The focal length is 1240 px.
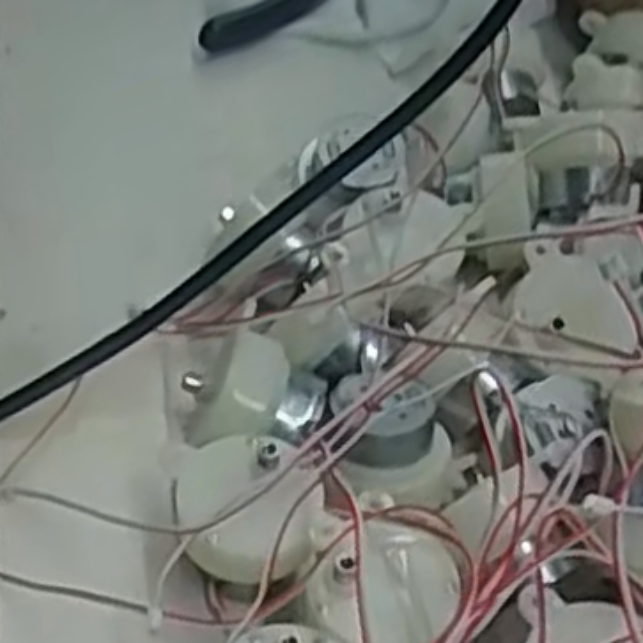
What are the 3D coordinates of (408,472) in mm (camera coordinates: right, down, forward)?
(20, 35, 289)

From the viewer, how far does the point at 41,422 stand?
29.8 centimetres

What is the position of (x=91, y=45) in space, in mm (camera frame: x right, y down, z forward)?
(-79, -95, 421)

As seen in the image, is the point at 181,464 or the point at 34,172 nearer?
the point at 181,464

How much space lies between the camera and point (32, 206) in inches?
16.50

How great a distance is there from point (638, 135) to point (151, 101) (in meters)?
0.16

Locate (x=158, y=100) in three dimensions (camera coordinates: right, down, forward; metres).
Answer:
(-0.056, -0.076, 0.422)

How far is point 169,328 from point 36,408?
4.8 centimetres

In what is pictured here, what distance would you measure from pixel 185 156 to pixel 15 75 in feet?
0.21

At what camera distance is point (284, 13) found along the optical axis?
429 millimetres

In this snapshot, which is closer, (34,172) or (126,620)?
(126,620)

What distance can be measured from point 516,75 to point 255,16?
0.302ft

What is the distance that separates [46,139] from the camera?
16.77 inches

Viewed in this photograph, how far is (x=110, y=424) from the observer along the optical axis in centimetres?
31.2

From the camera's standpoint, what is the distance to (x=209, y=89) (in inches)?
16.73

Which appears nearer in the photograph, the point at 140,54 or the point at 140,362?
the point at 140,362

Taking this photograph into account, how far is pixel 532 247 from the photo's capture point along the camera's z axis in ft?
1.04

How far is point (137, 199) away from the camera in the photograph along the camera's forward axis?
0.43m

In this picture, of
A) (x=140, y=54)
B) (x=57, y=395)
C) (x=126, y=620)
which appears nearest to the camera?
(x=126, y=620)

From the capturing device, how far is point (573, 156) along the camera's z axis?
348mm

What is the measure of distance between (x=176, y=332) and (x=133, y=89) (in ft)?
0.42

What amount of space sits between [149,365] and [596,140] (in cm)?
13.5

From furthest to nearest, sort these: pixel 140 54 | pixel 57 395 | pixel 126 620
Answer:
pixel 140 54 > pixel 57 395 > pixel 126 620
